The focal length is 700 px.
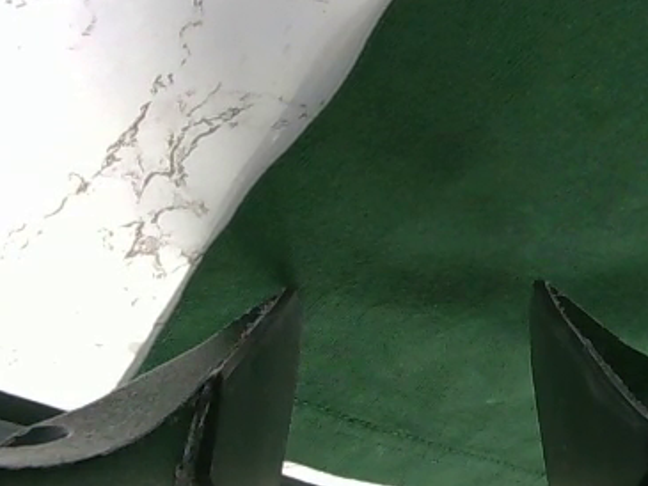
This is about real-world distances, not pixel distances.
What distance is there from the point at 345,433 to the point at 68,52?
123 mm

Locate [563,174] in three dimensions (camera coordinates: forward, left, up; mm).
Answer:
(147, -53, 15)

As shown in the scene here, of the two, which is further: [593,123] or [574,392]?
[593,123]

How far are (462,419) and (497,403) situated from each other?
1.1cm

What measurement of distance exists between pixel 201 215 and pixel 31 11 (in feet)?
0.161

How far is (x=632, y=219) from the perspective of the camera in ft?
0.511

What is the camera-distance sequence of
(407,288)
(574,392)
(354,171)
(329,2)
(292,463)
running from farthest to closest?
(292,463), (407,288), (354,171), (329,2), (574,392)

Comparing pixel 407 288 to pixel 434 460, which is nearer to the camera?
pixel 407 288

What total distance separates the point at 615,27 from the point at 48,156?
11.1cm

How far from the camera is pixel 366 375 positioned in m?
0.183

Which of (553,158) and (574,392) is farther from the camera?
(553,158)

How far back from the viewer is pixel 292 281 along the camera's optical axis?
0.162 meters

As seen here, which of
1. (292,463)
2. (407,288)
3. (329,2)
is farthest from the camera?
(292,463)

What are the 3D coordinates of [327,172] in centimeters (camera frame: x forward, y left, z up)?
(14.4, -0.1, 1.4)

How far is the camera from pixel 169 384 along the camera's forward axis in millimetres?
98

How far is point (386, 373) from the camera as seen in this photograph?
0.601 ft

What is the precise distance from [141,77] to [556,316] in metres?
0.086

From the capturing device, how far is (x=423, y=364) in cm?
18.2

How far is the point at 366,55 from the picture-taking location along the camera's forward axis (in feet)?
0.422

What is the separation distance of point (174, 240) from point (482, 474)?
12.6 cm

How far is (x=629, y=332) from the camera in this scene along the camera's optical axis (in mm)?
177

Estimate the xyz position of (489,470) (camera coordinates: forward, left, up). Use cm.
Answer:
(21.5, -5.2, -7.2)

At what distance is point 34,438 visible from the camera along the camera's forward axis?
79 mm
